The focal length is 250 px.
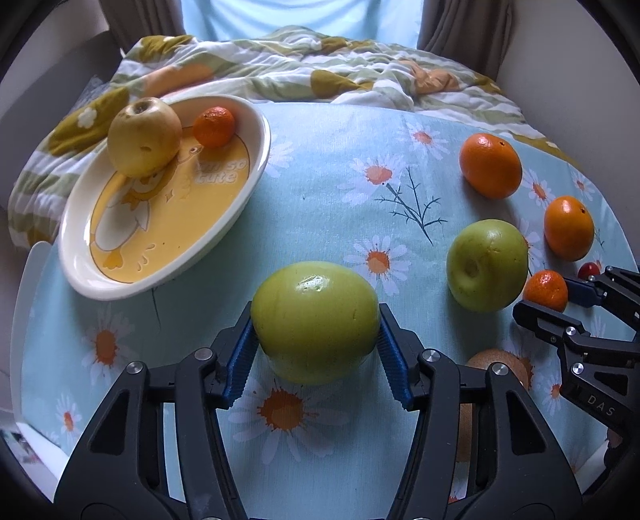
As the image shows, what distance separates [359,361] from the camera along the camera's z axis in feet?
0.298

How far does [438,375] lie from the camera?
6.3 centimetres

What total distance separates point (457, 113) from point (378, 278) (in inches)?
26.53

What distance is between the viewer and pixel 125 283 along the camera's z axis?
128mm

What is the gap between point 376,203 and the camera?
0.545ft

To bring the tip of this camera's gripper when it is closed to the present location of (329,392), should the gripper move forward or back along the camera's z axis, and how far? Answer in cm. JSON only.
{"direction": "back", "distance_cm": 2.0}

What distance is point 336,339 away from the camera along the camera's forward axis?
3.18 inches

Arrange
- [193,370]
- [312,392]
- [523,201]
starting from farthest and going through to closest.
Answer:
1. [523,201]
2. [312,392]
3. [193,370]

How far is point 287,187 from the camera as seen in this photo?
0.173 meters

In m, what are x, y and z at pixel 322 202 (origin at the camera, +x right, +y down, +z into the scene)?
(0.003, -0.029, 0.167)

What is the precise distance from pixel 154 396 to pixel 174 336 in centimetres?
7.2

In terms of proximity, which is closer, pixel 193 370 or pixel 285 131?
pixel 193 370

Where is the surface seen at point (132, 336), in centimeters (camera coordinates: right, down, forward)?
(-12.2, 6.1, 12.0)

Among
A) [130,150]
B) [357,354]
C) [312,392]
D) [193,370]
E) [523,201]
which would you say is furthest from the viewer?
[523,201]

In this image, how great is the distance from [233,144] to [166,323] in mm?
147

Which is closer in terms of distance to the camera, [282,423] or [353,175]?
[282,423]

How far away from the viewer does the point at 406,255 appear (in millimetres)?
147

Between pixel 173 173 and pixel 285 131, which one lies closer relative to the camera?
pixel 173 173

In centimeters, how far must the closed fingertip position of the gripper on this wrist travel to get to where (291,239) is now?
4.7

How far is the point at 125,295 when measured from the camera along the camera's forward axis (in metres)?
0.097

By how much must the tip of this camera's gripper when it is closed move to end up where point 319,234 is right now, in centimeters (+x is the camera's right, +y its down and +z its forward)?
(0.1, -4.1, 2.4)

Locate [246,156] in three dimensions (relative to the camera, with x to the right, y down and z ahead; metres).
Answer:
(-0.055, -0.068, 0.177)

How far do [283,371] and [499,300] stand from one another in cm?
11.0

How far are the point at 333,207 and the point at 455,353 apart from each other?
12.2 centimetres

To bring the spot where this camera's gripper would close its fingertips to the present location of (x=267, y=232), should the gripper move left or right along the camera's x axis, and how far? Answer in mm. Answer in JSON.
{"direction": "left", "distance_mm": 33}

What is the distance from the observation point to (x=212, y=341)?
0.123 meters

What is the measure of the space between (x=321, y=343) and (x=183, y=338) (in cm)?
9.3
